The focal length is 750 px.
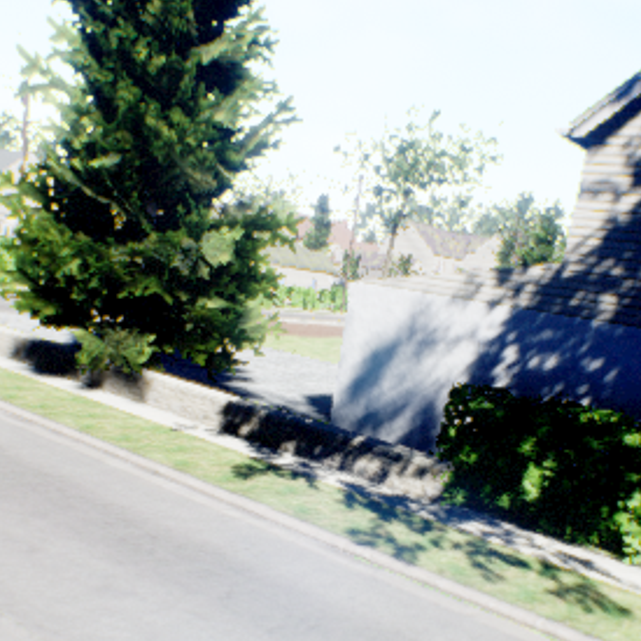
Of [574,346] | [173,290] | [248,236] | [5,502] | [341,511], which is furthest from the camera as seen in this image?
[248,236]

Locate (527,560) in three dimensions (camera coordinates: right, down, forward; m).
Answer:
(2.97, 3.45, 10.11)

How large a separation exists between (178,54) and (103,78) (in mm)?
1794

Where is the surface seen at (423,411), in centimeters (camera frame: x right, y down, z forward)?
(234, 214, 1661)

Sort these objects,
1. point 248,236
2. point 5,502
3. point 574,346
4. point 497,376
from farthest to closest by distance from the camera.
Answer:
point 248,236
point 497,376
point 574,346
point 5,502

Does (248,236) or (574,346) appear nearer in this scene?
(574,346)

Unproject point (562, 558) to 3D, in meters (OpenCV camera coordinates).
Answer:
(3.58, 3.53, 10.42)

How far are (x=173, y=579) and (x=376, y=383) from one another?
979 cm

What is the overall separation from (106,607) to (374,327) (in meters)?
11.1

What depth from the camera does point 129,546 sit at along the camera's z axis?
9.00m

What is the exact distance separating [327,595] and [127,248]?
10.7 meters

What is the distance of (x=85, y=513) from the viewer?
992 centimetres

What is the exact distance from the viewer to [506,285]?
1557 cm

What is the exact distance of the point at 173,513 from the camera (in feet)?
34.1

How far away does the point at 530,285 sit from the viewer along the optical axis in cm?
1526

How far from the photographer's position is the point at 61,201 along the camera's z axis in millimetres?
18131

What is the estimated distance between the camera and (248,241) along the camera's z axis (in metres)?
18.6

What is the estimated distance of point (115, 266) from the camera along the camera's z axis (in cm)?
1626

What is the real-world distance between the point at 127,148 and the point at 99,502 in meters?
8.67

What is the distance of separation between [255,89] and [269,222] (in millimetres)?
2921

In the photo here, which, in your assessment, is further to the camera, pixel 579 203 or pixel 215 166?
pixel 215 166

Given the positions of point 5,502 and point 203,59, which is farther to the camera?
point 203,59

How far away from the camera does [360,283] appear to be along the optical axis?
1785 centimetres
